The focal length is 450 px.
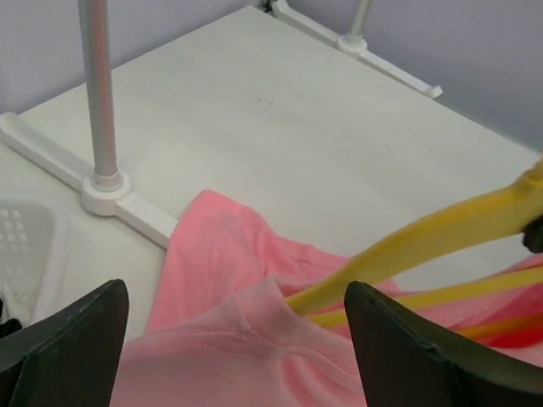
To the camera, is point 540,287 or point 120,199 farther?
point 120,199

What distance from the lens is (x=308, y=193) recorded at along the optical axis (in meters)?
0.592

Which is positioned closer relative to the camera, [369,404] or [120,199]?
[369,404]

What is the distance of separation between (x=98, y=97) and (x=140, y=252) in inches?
6.62

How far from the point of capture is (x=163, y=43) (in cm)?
77.5

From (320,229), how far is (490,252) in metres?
0.218

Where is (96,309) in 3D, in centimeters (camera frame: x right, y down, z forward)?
(-4.5, 2.8, 11.3)

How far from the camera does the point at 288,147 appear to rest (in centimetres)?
64.7

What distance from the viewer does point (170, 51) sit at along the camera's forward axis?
0.759 metres

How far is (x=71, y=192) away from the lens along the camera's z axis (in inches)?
20.82

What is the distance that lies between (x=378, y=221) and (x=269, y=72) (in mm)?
333

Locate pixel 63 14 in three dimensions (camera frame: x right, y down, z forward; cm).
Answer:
(-27.2, -24.7, 58.9)

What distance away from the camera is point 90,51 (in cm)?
39.7

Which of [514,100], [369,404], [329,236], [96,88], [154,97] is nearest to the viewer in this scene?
[369,404]

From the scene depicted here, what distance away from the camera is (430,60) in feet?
2.702

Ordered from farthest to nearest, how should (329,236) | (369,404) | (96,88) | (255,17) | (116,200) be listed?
(255,17) > (329,236) > (116,200) > (96,88) > (369,404)

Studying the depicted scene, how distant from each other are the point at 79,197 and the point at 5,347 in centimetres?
47.7

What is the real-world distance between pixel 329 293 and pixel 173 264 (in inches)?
13.09

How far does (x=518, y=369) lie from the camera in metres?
0.079

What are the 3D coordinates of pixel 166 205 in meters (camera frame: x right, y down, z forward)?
(-0.127, 0.002, 0.541)

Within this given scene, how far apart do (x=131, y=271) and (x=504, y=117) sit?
26.52 inches

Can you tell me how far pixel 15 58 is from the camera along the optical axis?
564 mm

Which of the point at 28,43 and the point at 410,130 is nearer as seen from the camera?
the point at 28,43
